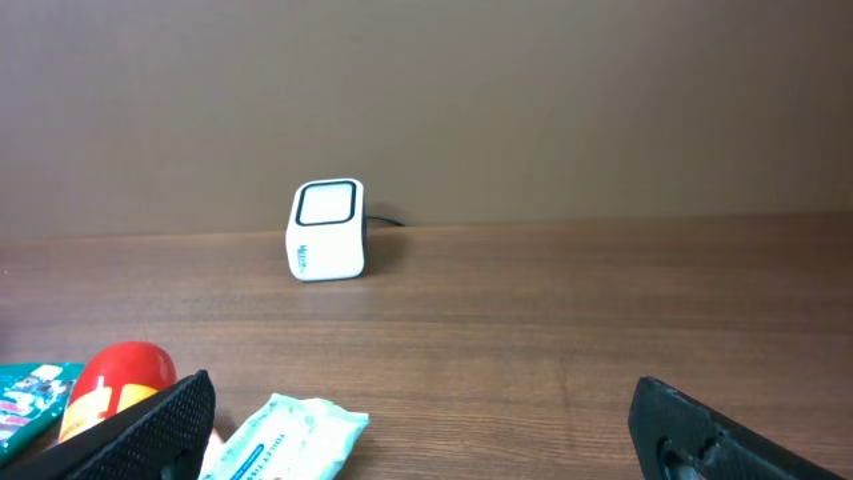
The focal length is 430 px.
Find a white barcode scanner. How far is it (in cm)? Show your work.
Pixel: (327, 227)
Edge pixels: (287, 230), (365, 230)
Size in pixels = 365 - 287 = 78 px
Physical size ≈ 9.3 cm
Depth = focal length · physical size / size in pixels = 430 · 9.3 / 78 = 51.3 cm
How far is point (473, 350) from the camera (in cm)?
38.7
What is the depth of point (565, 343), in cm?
38.7
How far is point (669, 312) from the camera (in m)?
0.413
